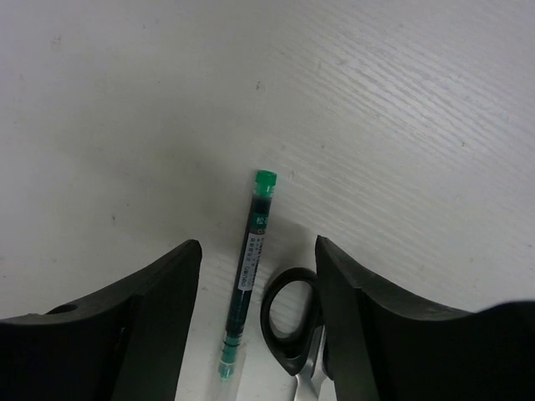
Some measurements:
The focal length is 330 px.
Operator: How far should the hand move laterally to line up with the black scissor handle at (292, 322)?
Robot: Right by 0.7 in.
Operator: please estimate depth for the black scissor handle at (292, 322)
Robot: 6.9 in.
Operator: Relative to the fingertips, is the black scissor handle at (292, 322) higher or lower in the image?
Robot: Lower.
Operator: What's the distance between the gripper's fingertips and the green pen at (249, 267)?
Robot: 0.7 in.
